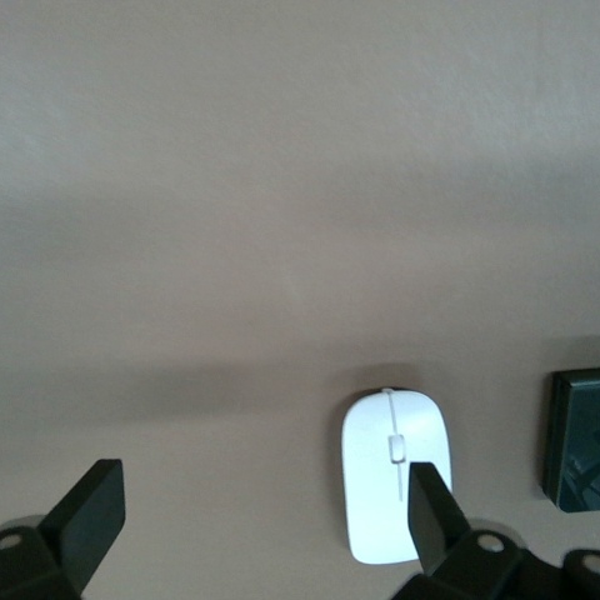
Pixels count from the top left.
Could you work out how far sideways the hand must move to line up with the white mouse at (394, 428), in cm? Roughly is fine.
6 centimetres right
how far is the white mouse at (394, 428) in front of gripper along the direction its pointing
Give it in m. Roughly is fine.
0.09 metres
